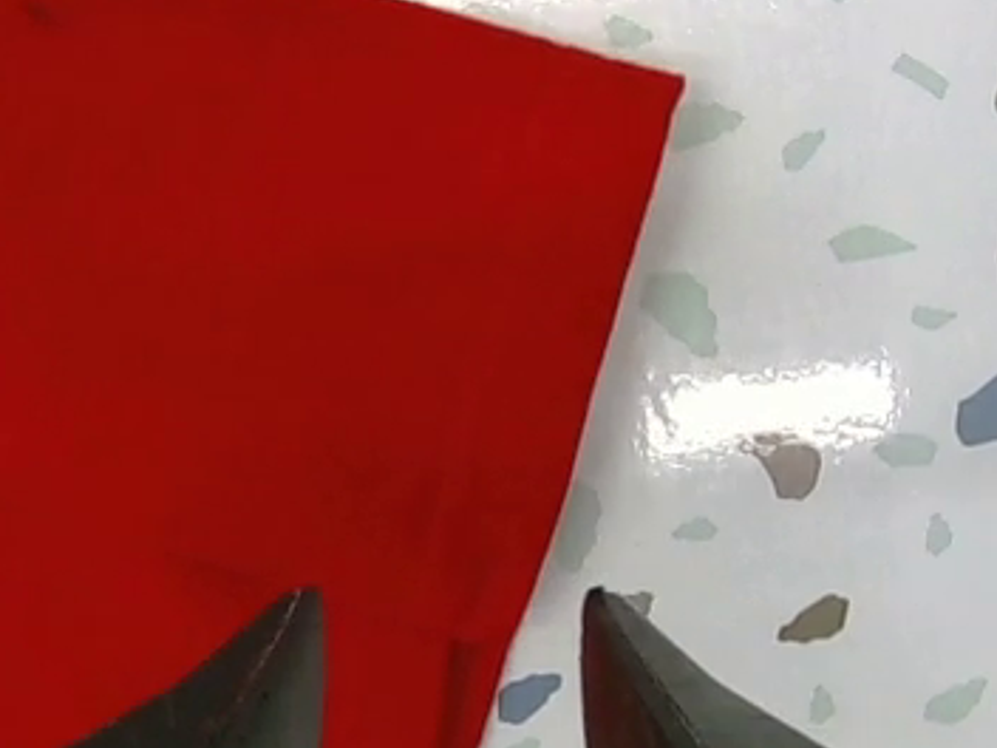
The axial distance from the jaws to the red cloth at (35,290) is 83 mm.
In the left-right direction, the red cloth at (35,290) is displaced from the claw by 80 mm left.
